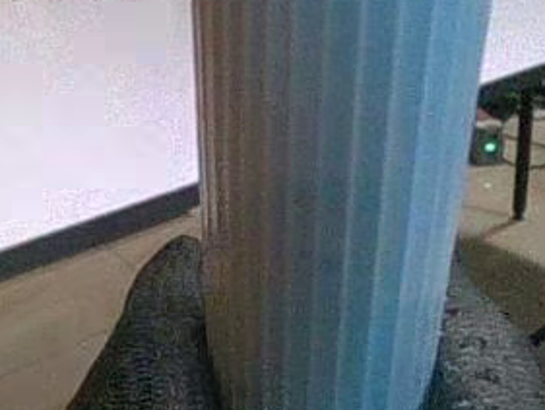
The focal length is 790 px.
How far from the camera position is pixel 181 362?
7.0 centimetres

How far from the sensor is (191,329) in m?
0.075

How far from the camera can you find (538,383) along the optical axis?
0.219 feet

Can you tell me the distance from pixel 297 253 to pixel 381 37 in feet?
0.056

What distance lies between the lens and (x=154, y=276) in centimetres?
8.2

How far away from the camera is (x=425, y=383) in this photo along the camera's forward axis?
0.223ft

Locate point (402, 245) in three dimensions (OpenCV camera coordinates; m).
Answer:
(0.010, 0.003, 0.060)

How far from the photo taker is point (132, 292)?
0.082 m

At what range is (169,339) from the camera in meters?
0.072

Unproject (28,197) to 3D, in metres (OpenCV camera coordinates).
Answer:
(-0.152, -0.005, 0.484)

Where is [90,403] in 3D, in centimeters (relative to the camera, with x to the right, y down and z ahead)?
(-1.6, 1.7, 6.8)

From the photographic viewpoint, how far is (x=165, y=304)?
7.6cm

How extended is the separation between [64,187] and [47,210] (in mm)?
29

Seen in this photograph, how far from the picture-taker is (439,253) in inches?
2.50

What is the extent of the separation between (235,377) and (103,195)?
42.7 centimetres
